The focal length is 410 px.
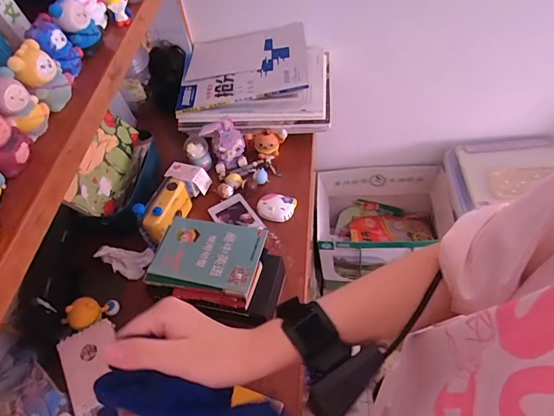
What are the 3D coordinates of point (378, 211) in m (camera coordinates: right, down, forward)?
(0.329, 0.011, 1.325)

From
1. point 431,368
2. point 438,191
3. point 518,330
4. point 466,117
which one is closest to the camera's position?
point 518,330

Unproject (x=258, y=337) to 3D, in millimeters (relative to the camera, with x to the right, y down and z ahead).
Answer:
(-14, 99, 311)

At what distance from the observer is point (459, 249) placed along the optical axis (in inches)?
13.16

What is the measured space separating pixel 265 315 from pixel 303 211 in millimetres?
224

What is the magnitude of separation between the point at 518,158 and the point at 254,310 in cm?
77.9

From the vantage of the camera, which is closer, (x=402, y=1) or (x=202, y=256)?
(x=202, y=256)

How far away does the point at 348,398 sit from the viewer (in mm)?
313

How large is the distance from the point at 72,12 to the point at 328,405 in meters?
0.412

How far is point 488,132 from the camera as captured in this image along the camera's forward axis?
1.032 m

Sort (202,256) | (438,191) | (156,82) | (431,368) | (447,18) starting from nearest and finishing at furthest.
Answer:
1. (431,368)
2. (202,256)
3. (447,18)
4. (156,82)
5. (438,191)

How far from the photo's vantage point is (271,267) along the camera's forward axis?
0.595 m

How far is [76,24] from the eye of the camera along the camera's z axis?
38.8 centimetres

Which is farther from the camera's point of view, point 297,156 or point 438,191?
point 438,191

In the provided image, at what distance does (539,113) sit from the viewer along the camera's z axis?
3.179 ft

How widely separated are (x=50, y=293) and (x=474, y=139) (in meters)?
1.009

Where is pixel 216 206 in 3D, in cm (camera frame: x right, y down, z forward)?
(-10.7, -0.3, 72.7)

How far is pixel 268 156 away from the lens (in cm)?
78.4

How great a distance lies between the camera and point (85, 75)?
39.8cm

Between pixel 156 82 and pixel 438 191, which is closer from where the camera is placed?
pixel 156 82

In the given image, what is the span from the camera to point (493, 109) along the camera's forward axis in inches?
37.70

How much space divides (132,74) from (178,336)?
69.4 centimetres

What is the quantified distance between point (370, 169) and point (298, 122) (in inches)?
18.19
